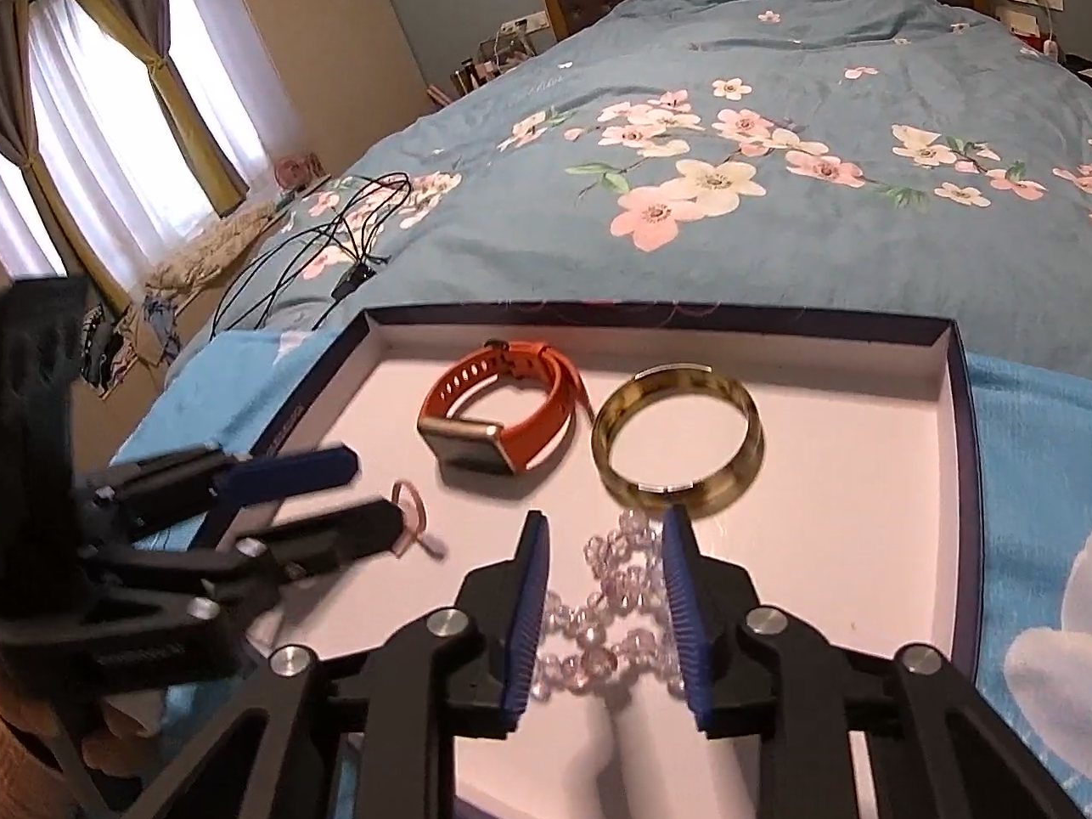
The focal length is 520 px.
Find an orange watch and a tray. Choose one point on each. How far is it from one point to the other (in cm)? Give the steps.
Orange watch: pixel (464, 444), depth ≈ 19.6 cm
Tray: pixel (856, 528), depth ≈ 14.9 cm
Gap in the image plane ≈ 13.6 cm
Depth gap = 19.6 - 14.9 = 4.7 cm
Distance = √(gap in the image plane² + depth gap²) = √(13.6² + 4.7²) = 14.4 cm
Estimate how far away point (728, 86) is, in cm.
67.9
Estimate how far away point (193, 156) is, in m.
1.655
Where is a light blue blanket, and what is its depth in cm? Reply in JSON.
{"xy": [819, 137], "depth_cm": 54.9}
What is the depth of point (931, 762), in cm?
4.4
